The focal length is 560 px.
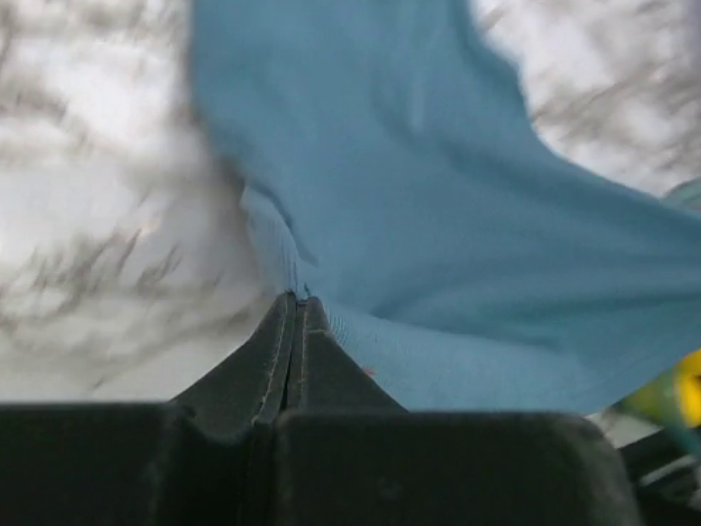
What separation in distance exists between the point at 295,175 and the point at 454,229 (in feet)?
0.362

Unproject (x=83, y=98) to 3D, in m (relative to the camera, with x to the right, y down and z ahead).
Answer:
(-0.153, -0.094, 0.305)

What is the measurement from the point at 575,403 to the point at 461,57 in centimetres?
29.3

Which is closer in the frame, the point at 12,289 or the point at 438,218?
the point at 12,289

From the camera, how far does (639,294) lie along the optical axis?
31.2cm

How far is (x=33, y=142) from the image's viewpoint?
28.9cm

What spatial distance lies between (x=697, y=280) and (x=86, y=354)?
334mm

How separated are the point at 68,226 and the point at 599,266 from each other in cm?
30.2

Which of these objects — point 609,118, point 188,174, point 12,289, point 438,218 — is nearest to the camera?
point 12,289

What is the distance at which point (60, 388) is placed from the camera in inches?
11.38

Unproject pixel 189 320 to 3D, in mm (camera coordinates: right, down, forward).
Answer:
(-96, 34, 331)

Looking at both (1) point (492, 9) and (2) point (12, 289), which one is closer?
(2) point (12, 289)

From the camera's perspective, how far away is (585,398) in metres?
0.286

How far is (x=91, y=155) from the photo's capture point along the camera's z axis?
30.6 centimetres

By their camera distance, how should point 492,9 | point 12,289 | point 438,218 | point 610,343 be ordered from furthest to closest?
1. point 492,9
2. point 438,218
3. point 610,343
4. point 12,289

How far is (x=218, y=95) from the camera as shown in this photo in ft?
1.120

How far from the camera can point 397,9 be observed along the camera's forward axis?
429mm

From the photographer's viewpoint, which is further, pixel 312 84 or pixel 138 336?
pixel 312 84

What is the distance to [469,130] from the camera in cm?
41.0

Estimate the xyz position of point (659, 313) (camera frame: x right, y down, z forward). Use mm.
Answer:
(168, 27, 311)

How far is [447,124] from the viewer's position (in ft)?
1.343

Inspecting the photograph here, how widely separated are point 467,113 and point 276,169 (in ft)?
0.569

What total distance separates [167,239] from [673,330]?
288 millimetres
